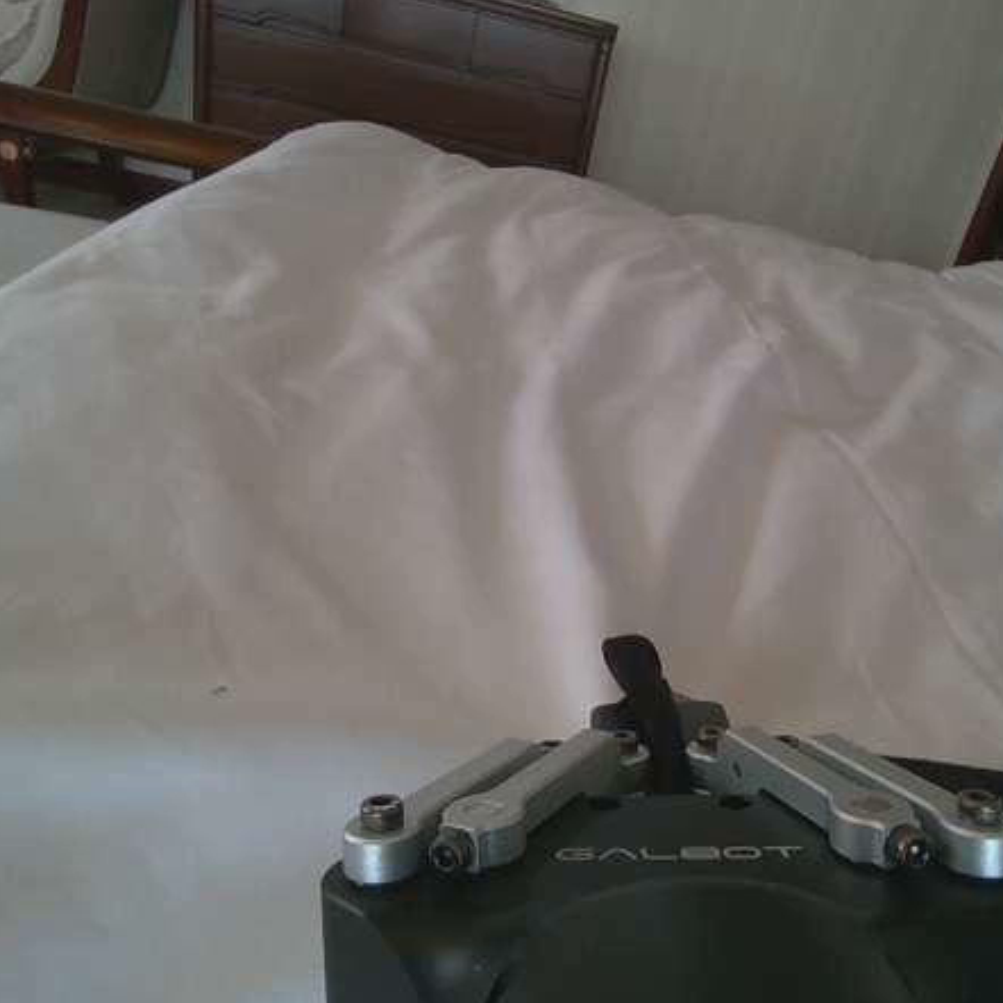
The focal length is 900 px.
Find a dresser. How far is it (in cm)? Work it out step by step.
Location: (486, 71)
Opposite edges: (197, 32), (603, 81)
Apparent span = √((603 - 197)² + (81 - 32)²) = 409 px
Real span ≈ 114.3 cm
Depth = focal length × real span / apparent span = 900 × 114.3 / 409 = 251.5 cm
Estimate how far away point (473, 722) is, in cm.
28.1
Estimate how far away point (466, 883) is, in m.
0.13
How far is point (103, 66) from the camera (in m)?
2.38
